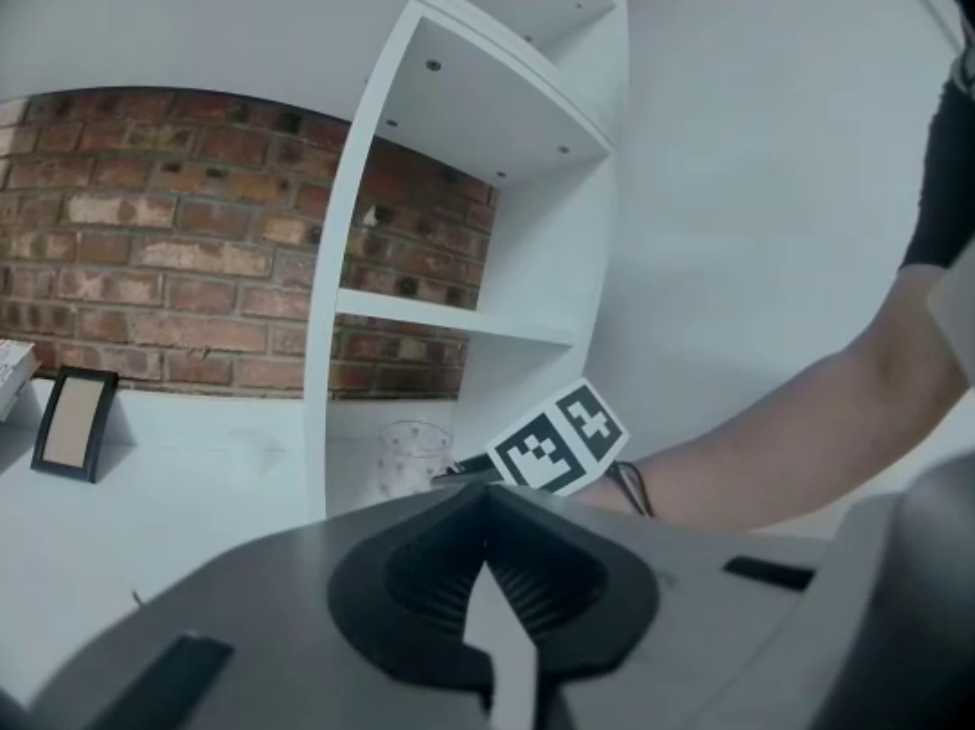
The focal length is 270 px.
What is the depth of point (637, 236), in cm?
51.7
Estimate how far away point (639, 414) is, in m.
0.49
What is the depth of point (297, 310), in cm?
39.7
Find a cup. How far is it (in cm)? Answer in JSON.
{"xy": [414, 461], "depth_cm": 28.0}
